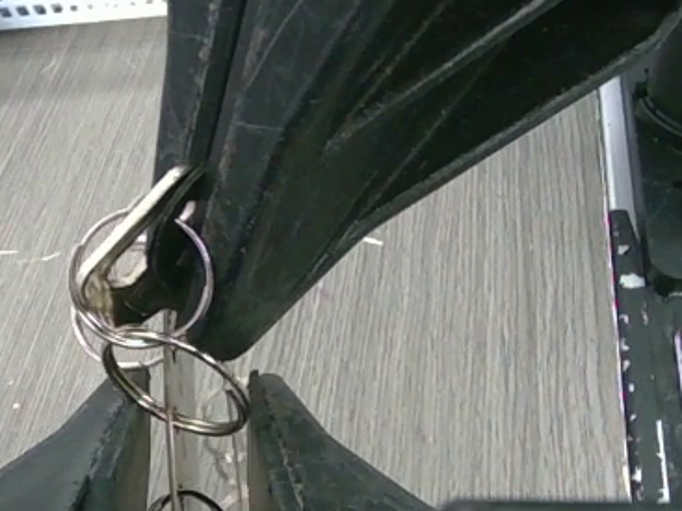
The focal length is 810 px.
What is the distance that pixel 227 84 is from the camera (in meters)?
0.090

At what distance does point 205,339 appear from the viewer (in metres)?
0.111

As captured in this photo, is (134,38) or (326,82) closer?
(326,82)

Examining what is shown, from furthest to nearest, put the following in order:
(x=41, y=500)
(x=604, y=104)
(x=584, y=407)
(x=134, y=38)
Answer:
1. (x=134, y=38)
2. (x=604, y=104)
3. (x=584, y=407)
4. (x=41, y=500)

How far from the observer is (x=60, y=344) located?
32.0 cm

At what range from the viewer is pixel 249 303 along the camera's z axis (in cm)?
10.7

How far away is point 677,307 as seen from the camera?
0.330 metres

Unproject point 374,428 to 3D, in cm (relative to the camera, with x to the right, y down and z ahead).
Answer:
(1.1, 6.3, 29.7)

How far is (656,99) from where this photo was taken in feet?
1.227

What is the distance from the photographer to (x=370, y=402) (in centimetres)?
30.3

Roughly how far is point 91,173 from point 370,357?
17.0 centimetres

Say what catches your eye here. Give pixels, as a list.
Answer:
- keyring (136, 251)

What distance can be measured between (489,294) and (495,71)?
226 millimetres

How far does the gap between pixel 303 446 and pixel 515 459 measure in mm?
204

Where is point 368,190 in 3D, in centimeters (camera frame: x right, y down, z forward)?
(0.3, -0.9, 11.5)

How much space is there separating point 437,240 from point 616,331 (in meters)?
0.078

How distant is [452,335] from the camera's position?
1.059ft
